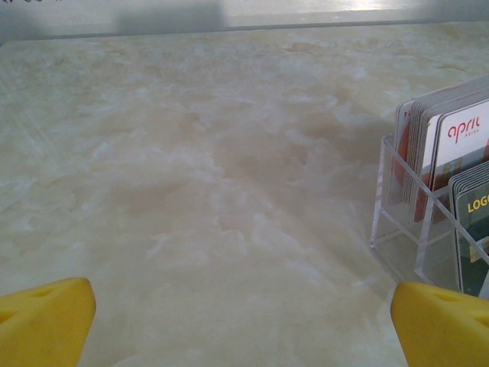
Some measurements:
Question: What's the along-axis gap between the gripper tips and the card holder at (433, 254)? Roughly is fine. Spell it out.
Answer: fifty-two millimetres

Question: In this wrist-cam shot, is the card holder right of the fingers?
Answer: yes

